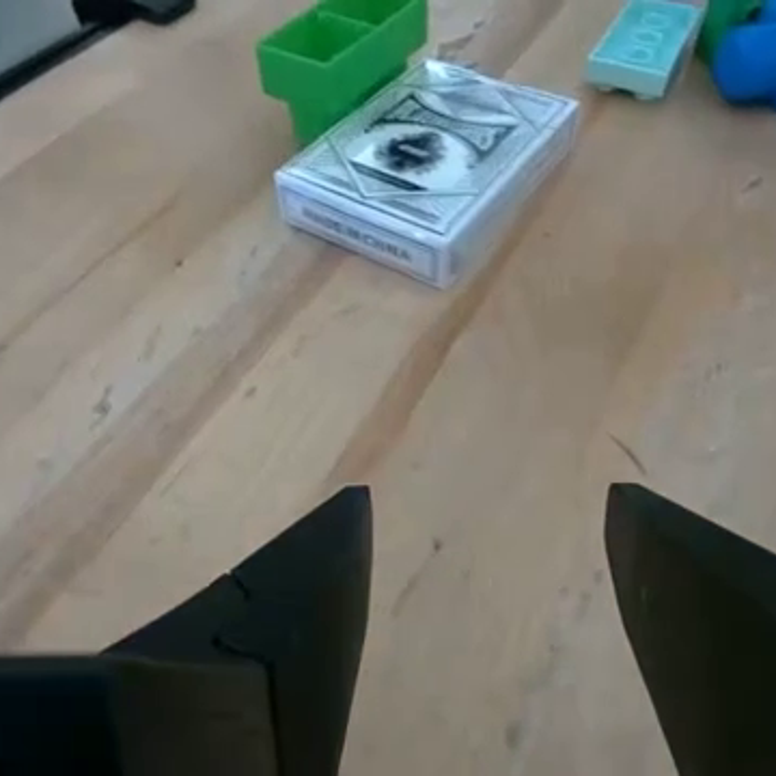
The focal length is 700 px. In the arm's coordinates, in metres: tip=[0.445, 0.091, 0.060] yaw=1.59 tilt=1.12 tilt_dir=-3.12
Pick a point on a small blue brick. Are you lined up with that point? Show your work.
Small blue brick: pixel (639, 57)
Where the gripper would land if lowered vertically: (472, 645)
Error right in the image ≈ 0.076 m
Error up in the image ≈ 0.225 m
Image right, in the arm's axes = (cos(yaw), sin(yaw)) = (cos(1.59), sin(1.59)) = (-0.019, 1.000)
Image up, in the arm's axes = (-sin(yaw), cos(yaw)) = (-1.000, -0.019)
Move = error right × image right + error up × image up = 0.076 × (-0.019, 1.000) + 0.225 × (-1.000, -0.019) = (-0.226, 0.072) m
New position = tip + move = (0.445, 0.091) + (-0.226, 0.072) = (0.219, 0.163) m
Length of the move = √((-0.226)² + 0.072²) = 0.237 m
Lined up (within 0.02 m)? 0.237 ≥ 0.02, so no
